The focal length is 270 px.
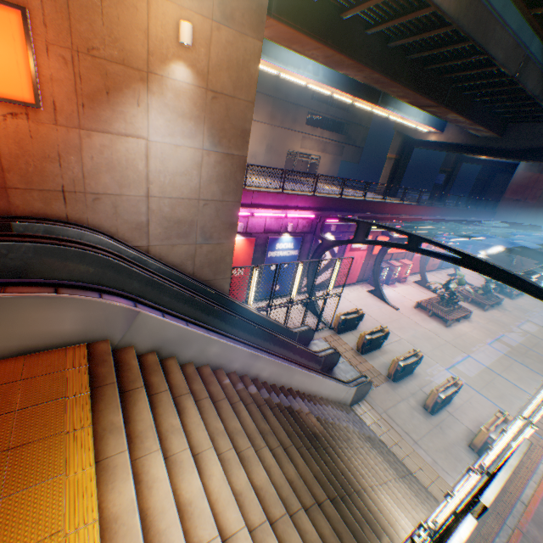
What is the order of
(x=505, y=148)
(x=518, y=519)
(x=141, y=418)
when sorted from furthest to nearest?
(x=505, y=148)
(x=518, y=519)
(x=141, y=418)

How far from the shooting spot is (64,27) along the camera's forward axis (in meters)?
5.58

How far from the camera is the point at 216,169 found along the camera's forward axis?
336 inches

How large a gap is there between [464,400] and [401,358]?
12.6 ft

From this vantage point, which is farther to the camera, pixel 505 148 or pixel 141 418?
pixel 505 148

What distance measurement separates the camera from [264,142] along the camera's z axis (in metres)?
35.4

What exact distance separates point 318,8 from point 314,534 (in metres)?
16.6

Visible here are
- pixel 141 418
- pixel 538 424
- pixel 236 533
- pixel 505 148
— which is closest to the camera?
pixel 236 533

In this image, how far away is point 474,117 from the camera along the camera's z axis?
2089 cm

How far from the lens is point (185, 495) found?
3121 millimetres

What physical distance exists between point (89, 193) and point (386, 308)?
65.0 ft

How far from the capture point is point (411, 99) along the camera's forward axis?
1794cm

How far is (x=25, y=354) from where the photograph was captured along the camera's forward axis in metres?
3.85

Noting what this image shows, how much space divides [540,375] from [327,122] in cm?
3768

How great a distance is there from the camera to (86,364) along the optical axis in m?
3.88

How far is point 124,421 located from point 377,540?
4745 mm

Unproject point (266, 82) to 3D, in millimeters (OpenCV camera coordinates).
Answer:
(-553, -22380, 32188)

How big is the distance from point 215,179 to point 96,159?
322cm

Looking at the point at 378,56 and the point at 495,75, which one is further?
the point at 495,75

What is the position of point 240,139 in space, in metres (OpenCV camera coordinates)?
(-0.97, -4.14, 8.52)

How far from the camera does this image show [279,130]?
117ft

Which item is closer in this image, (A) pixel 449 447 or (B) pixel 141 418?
(B) pixel 141 418

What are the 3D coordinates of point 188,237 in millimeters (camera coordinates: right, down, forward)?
(-2759, -1146, 9055)
